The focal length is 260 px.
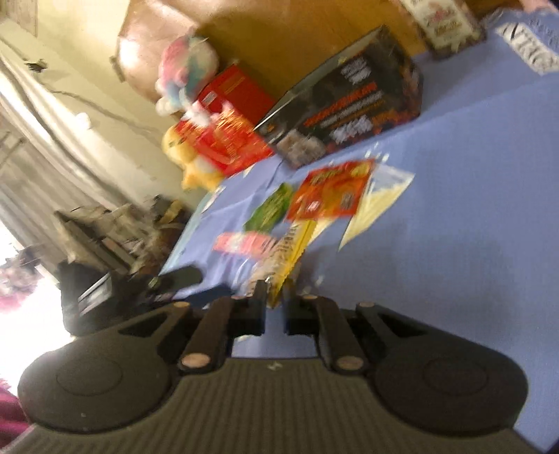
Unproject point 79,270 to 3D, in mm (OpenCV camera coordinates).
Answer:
(-207, 50, 220)

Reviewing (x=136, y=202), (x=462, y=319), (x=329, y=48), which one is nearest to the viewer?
(x=462, y=319)

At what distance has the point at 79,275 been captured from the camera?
0.22 m

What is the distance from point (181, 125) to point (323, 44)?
0.36 m

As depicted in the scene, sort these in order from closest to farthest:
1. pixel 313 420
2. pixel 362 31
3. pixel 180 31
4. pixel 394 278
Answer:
pixel 313 420 < pixel 394 278 < pixel 362 31 < pixel 180 31

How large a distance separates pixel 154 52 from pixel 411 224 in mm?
693

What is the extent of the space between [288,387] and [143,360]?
0.116 ft

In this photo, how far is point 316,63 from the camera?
425 mm

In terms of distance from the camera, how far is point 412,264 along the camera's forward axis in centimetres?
13.1

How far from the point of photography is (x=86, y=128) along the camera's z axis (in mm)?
698

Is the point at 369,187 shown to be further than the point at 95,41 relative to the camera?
No

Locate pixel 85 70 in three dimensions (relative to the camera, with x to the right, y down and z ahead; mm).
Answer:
(-674, -559, 632)

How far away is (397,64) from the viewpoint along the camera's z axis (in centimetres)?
19.9

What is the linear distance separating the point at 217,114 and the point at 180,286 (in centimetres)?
38.8

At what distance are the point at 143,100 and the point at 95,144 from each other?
27.5 centimetres

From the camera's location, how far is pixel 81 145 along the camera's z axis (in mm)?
845

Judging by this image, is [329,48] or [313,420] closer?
[313,420]

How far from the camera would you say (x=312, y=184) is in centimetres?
26.5

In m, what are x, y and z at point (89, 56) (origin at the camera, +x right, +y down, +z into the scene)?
(-0.611, -0.564, 0.571)

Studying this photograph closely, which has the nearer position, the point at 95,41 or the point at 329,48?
the point at 329,48

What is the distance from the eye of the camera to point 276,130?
31.2cm

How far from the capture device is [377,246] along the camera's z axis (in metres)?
0.16

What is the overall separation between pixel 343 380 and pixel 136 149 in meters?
0.92
